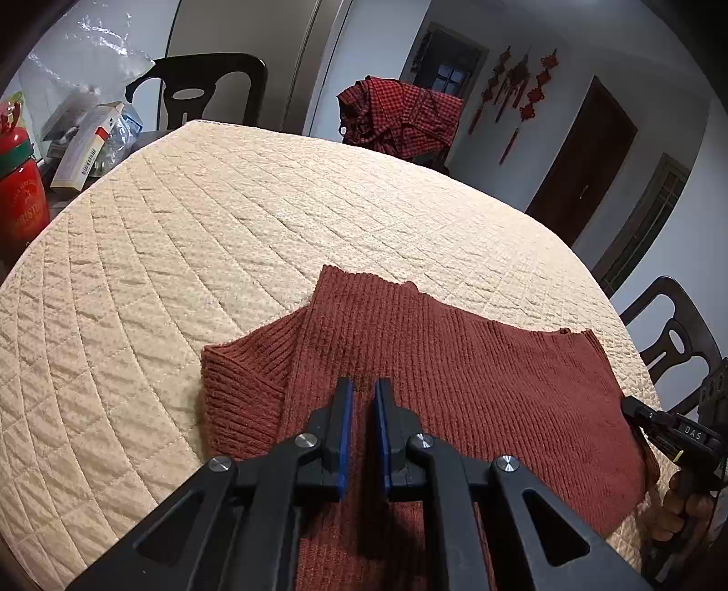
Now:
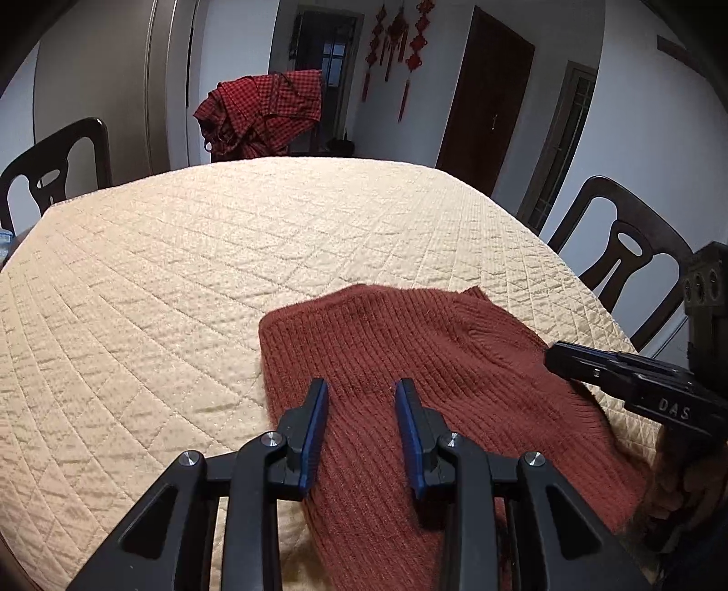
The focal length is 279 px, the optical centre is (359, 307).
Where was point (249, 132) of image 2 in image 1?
[386, 132]
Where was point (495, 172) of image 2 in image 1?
[572, 238]
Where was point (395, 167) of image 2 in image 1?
[526, 218]
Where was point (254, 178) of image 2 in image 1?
[431, 186]
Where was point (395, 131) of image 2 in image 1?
[494, 170]
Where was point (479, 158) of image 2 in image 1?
[561, 221]
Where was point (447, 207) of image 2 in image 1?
[566, 268]
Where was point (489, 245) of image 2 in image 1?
[592, 308]
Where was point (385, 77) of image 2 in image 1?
[496, 117]
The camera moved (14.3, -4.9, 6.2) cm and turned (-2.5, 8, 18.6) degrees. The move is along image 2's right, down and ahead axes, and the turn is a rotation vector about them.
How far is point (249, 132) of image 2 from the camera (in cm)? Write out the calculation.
In image 1: (386, 132)
Lens distortion: too large to triangulate
Depth ≈ 76.5 cm
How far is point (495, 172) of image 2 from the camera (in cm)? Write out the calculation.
In image 1: (572, 238)
Lens distortion: too large to triangulate
Depth ≈ 242.7 cm
